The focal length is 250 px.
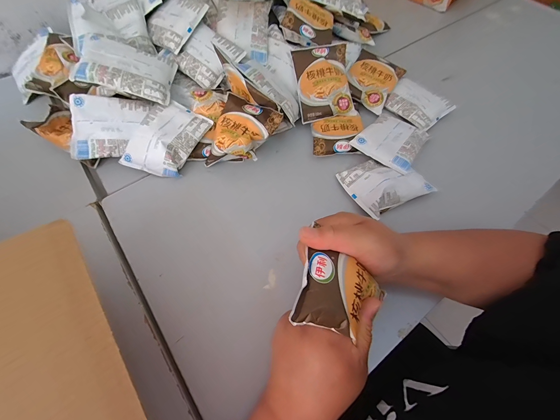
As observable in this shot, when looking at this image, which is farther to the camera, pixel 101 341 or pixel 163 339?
pixel 163 339

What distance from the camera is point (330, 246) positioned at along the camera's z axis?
230 millimetres

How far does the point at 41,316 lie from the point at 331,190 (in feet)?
1.16

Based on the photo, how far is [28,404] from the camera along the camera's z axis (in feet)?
0.59

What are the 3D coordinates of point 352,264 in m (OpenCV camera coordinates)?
(0.067, 0.050, 0.232)

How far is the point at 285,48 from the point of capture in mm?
452

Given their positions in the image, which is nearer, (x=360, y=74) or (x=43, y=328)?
(x=43, y=328)

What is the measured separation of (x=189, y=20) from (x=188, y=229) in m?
0.35

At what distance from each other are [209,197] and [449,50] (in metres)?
1.02

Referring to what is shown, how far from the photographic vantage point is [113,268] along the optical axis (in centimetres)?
32.5

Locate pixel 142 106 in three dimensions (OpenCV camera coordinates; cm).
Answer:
(-22.0, -16.5, 40.4)

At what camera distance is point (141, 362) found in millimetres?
277

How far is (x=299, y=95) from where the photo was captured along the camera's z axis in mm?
447

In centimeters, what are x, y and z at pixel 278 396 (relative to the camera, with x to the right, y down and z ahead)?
(-0.1, 16.1, 21.8)

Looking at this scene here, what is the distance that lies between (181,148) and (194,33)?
0.716 ft

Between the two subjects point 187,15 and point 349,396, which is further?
point 187,15

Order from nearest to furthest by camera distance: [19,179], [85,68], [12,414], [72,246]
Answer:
[12,414] → [72,246] → [85,68] → [19,179]

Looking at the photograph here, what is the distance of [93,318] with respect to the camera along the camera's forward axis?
21.6 cm

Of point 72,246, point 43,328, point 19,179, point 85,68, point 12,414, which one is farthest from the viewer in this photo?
point 19,179

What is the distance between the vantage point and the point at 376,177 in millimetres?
374

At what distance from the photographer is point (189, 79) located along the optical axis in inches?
17.64

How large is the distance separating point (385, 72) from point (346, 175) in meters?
0.25

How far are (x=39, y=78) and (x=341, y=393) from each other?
0.62 metres
